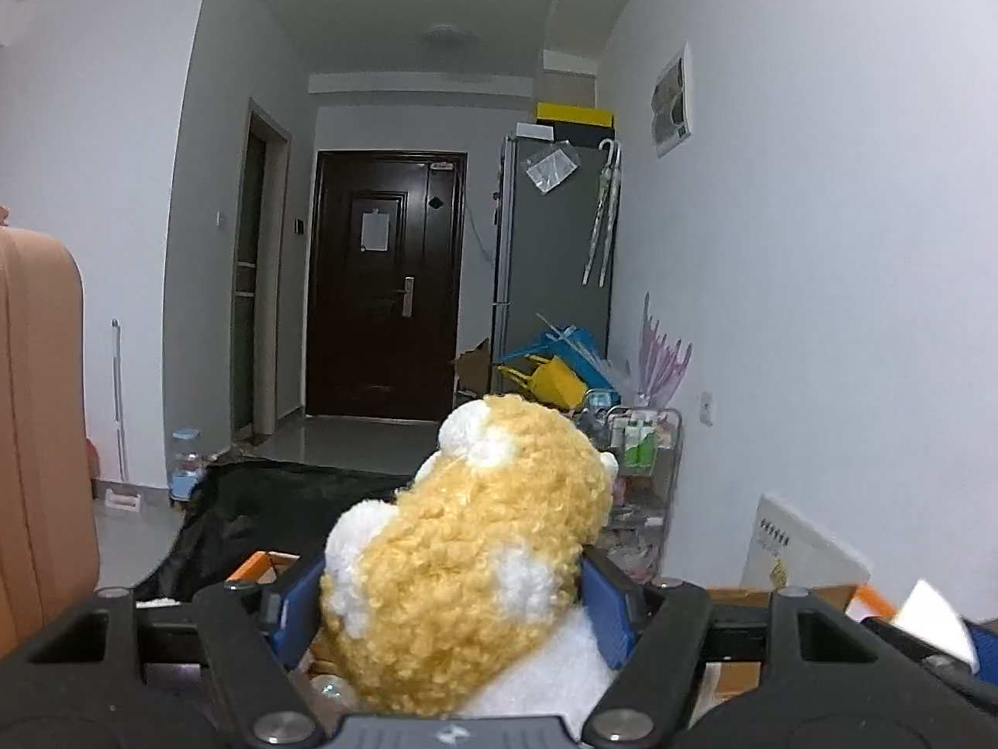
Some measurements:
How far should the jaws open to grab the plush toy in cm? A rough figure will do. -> 5 cm
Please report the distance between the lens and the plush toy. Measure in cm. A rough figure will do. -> 12 cm
